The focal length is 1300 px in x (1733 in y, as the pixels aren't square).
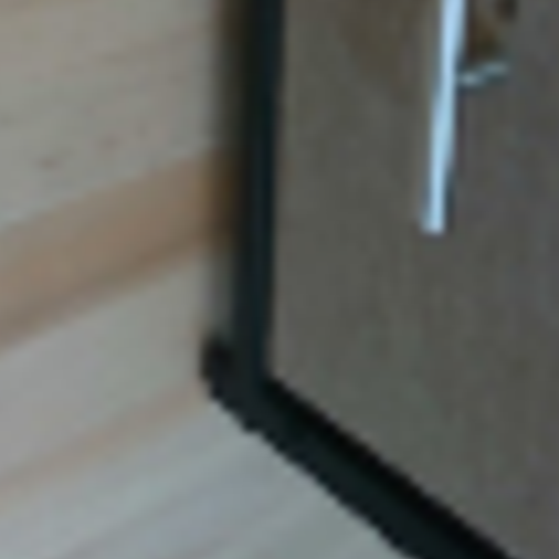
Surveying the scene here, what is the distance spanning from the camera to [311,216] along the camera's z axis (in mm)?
506

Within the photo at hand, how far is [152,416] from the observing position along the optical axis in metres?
0.54

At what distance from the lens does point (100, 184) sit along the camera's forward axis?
0.50 m

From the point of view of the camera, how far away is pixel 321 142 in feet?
1.63

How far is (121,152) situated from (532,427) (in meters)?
0.17

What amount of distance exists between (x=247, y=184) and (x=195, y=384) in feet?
0.24

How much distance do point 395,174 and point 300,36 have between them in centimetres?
5.5

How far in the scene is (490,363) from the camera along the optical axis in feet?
1.53

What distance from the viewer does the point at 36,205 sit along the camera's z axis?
480 millimetres

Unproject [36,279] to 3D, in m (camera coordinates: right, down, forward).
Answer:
(-0.089, 0.000, 0.487)

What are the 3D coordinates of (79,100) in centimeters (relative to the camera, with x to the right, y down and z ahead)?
(-7.2, -4.8, 48.3)

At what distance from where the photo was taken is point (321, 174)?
0.50 meters

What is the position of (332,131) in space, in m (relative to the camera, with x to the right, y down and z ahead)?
(0.020, -0.042, 0.493)

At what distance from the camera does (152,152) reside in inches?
20.19

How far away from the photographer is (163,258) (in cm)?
52.8

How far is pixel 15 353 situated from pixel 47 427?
0.03 metres

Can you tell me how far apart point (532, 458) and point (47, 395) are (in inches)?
7.24
